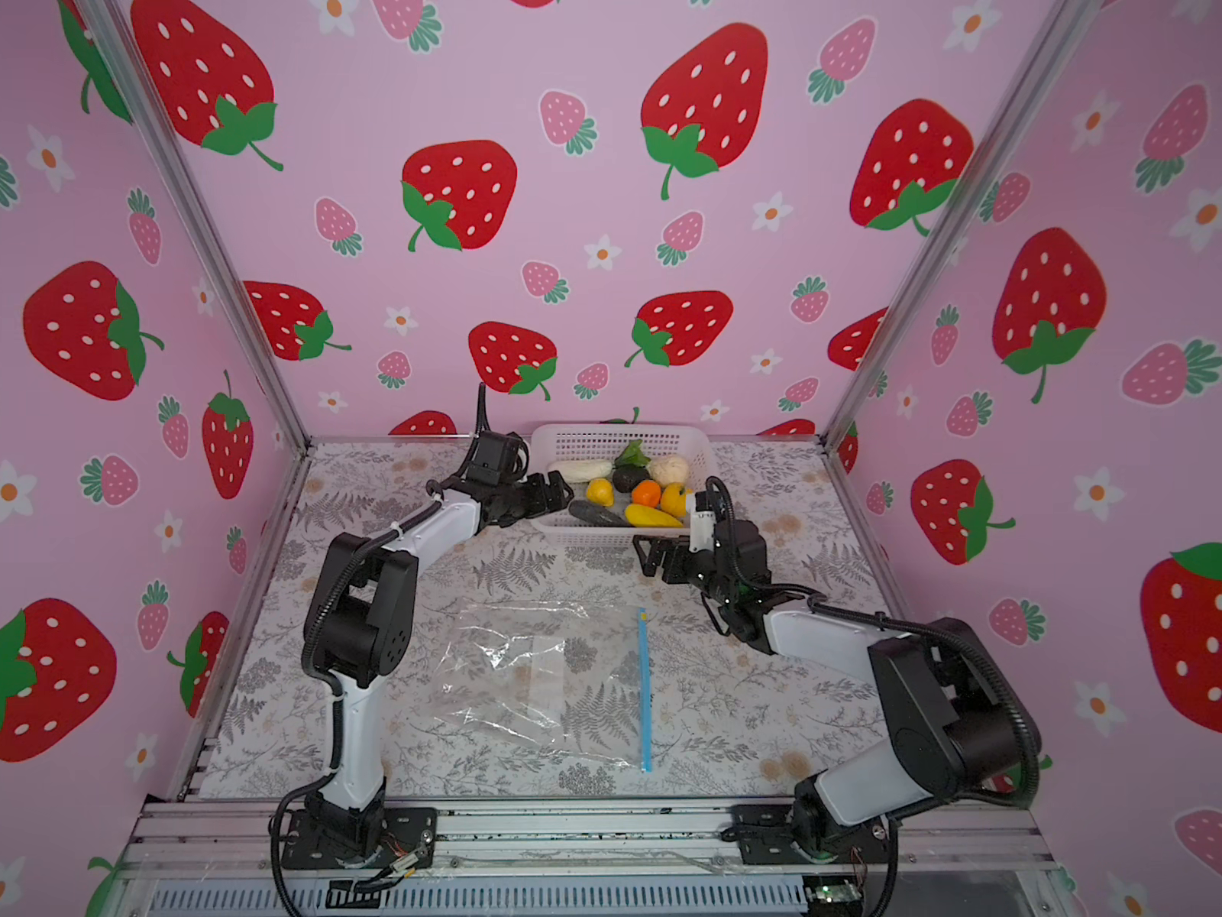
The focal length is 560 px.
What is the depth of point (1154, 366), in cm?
60.8
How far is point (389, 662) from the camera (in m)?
0.568
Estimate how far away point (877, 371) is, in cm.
110.6
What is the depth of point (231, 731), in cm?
85.4
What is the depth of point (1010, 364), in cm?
80.0
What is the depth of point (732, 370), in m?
1.143
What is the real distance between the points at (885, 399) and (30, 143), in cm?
135.1
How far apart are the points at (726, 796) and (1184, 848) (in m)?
0.465
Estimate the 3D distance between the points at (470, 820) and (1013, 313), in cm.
105.8
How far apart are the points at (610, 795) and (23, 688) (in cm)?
72.3
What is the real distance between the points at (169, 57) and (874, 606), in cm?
135.6
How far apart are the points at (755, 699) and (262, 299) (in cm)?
108.7
